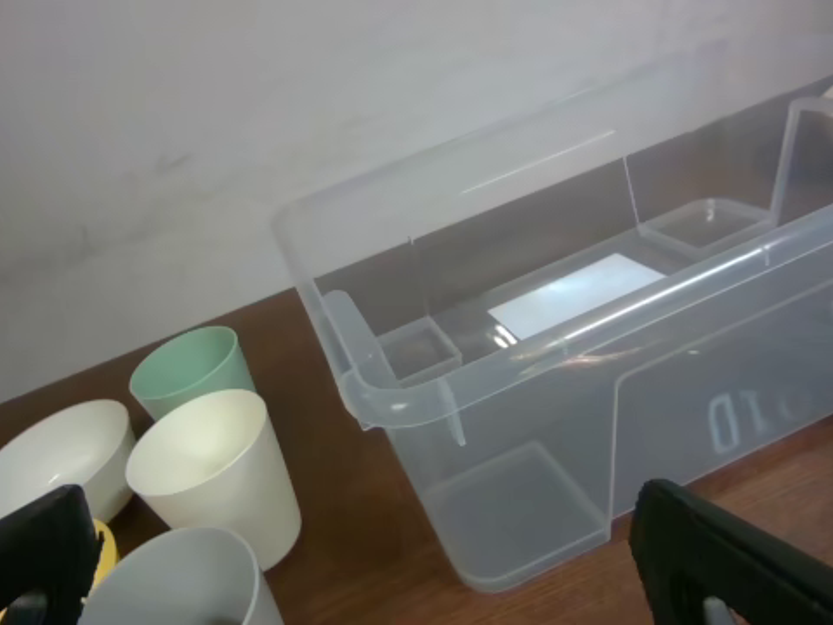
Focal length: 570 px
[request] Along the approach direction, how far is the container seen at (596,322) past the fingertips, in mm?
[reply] 93
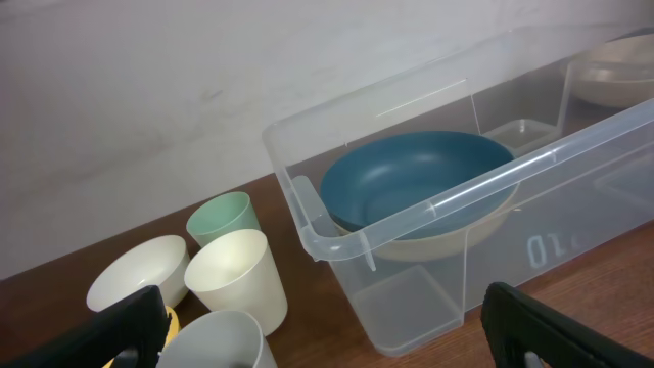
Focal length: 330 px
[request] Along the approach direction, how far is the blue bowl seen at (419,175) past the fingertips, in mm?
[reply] 314
